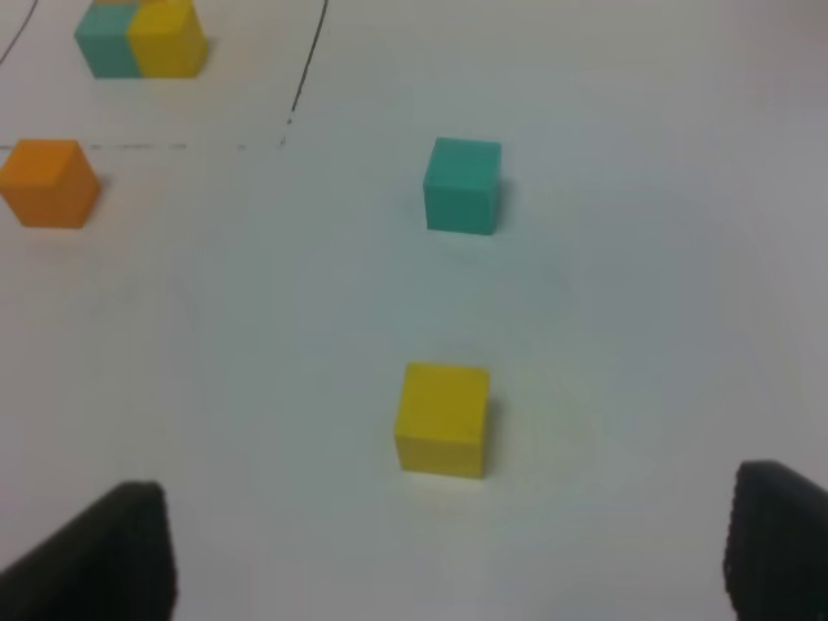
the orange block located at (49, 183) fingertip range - 389 mm
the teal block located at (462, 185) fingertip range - 303 mm
